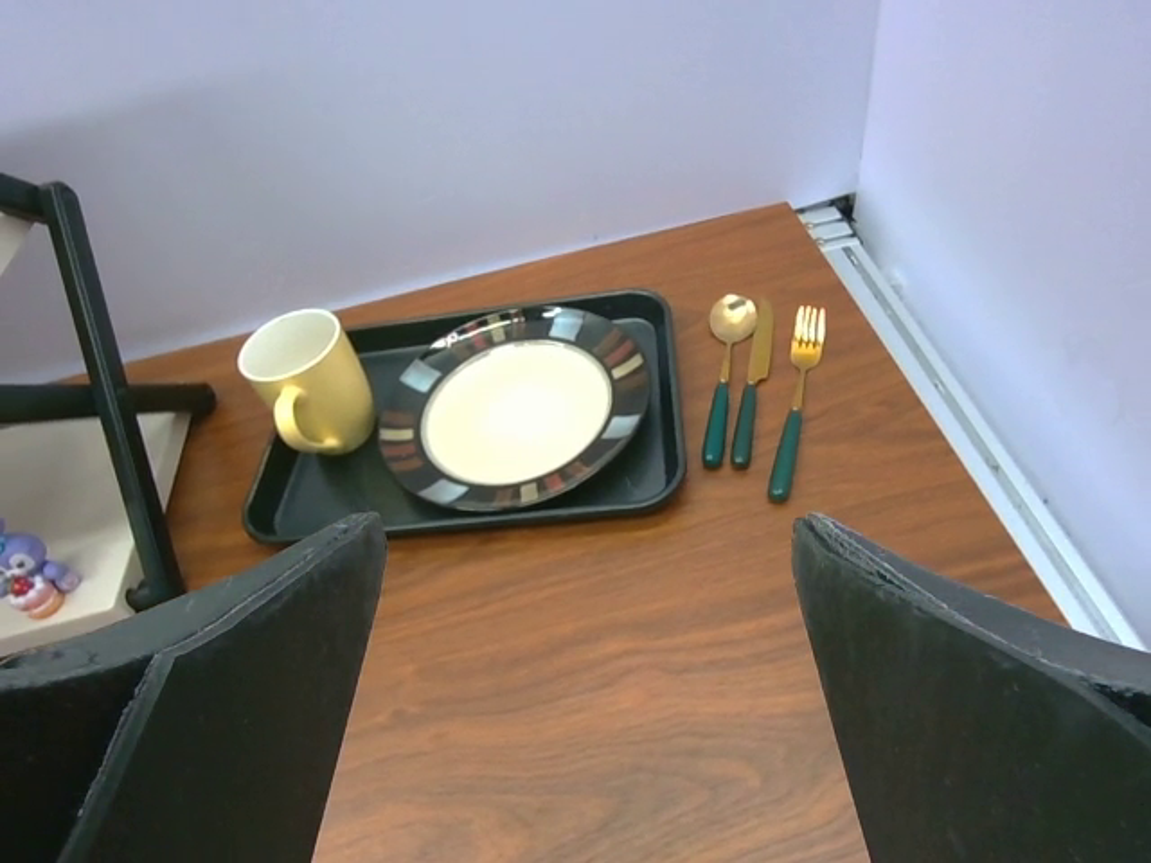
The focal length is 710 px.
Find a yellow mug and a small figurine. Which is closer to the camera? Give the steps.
Yellow mug: at (297, 360), depth ~ 55.7 cm
Small figurine: at (33, 583), depth ~ 49.2 cm
Comparison: 49.2 < 55.7
Closer to the camera: small figurine
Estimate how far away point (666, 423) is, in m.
0.542
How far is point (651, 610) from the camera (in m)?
0.455
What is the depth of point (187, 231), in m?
0.662
